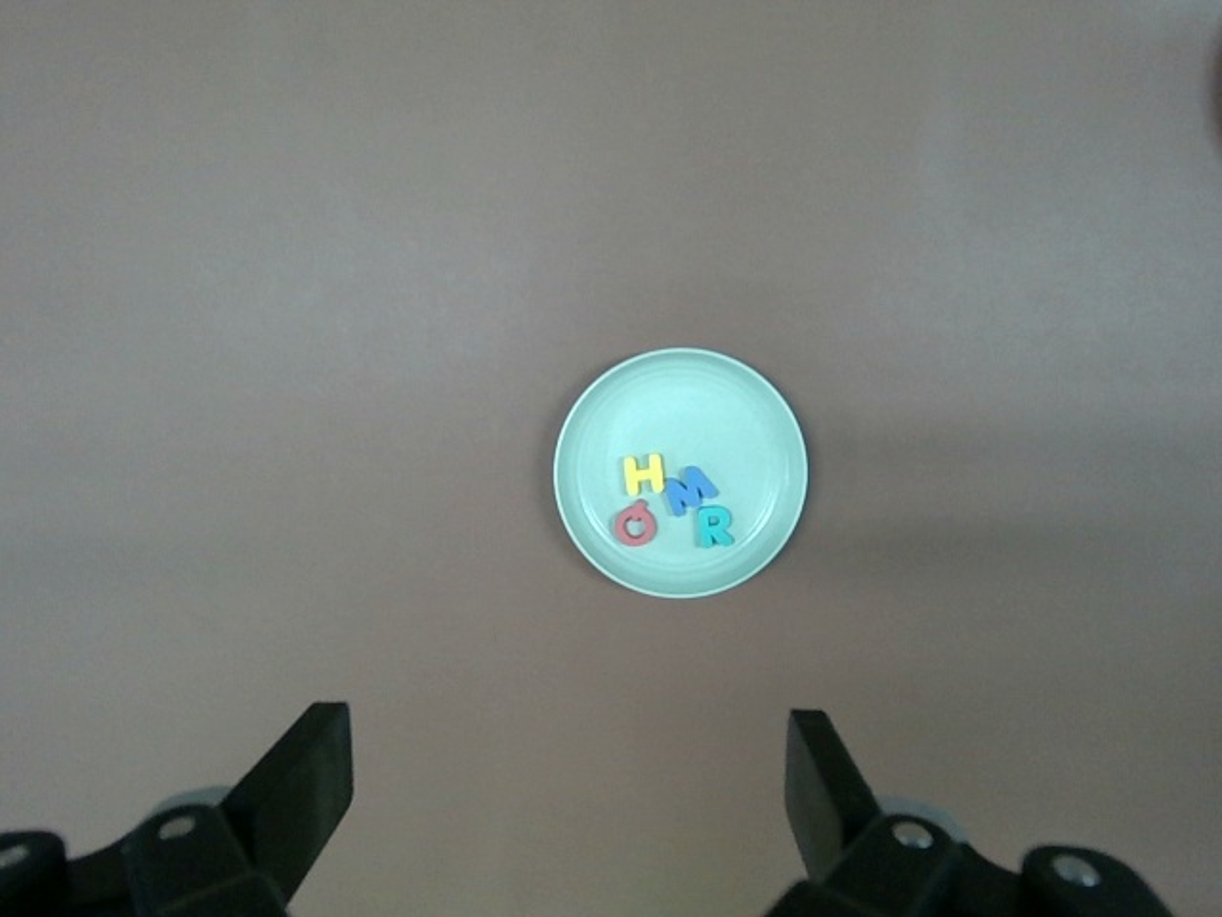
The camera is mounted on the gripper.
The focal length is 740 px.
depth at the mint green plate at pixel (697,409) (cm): 59.7
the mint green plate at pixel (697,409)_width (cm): 19.9
